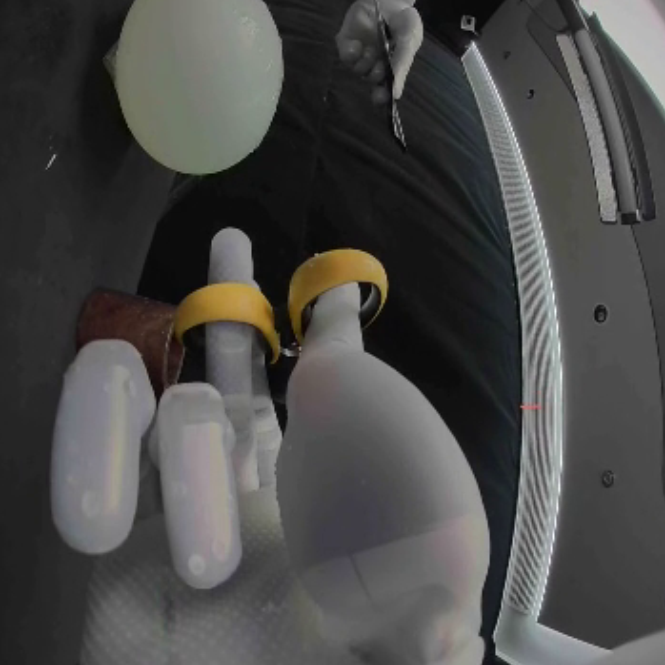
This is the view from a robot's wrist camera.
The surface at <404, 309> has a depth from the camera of 0.95 m.
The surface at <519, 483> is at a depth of 1.12 m.
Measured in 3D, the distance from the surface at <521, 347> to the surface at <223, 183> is 1.63 m.
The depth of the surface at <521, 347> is 1.32 m.
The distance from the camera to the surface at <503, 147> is 1.51 m.
